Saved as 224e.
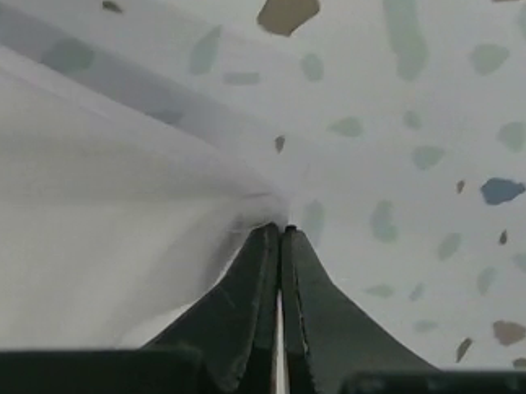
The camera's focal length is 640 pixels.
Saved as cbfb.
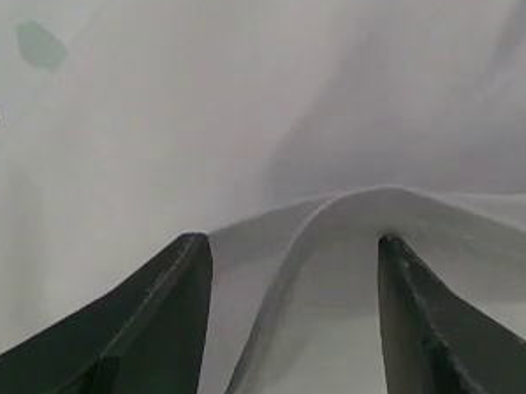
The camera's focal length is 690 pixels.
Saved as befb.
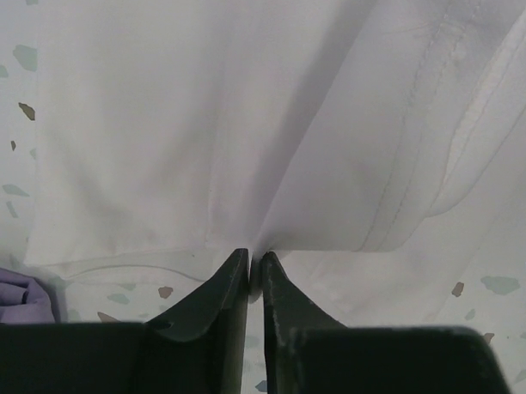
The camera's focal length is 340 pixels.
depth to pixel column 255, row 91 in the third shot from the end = 19.1 centimetres
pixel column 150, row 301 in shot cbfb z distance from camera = 10.6 centimetres
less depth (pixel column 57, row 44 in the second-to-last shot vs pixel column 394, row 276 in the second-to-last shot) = pixel column 394, row 276 in the second-to-last shot
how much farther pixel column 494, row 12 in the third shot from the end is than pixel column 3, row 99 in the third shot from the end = 3.4 centimetres
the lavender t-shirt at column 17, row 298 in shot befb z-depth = 20.7 centimetres
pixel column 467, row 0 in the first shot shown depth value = 19.7 centimetres
